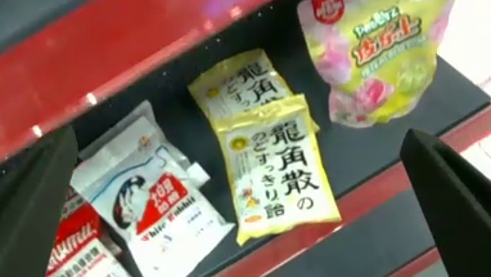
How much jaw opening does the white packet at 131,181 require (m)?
0.116
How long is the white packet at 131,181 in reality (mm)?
209
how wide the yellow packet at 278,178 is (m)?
0.122
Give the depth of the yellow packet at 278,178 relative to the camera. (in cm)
55.1
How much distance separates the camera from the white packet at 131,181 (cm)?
58.0
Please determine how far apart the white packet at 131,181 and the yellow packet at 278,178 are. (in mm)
197
